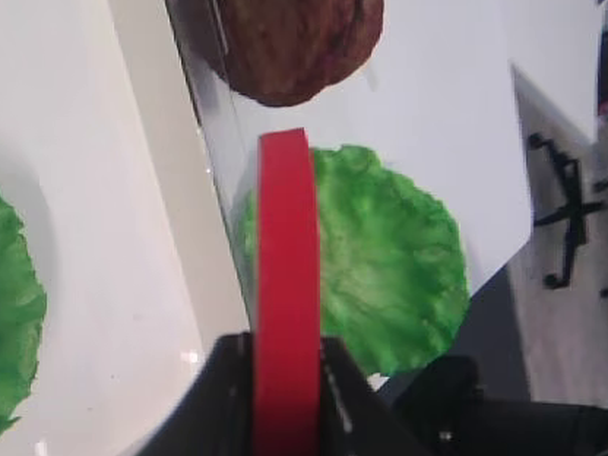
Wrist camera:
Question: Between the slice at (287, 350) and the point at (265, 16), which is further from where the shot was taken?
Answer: the point at (265, 16)

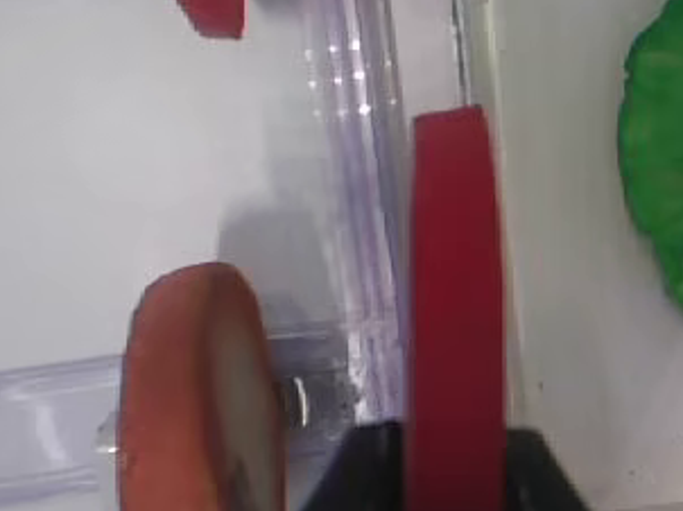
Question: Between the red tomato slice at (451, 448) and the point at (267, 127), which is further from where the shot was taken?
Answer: the point at (267, 127)

